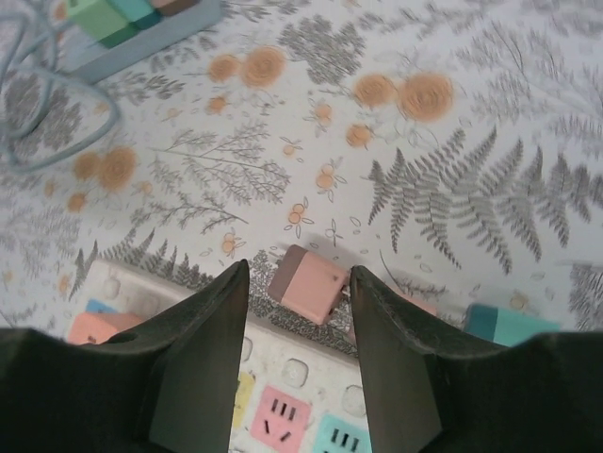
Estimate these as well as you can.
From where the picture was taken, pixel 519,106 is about 10.1 in away.
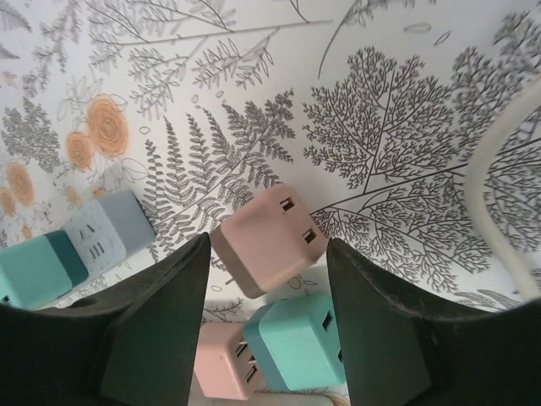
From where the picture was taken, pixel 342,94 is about 5.6 in away.
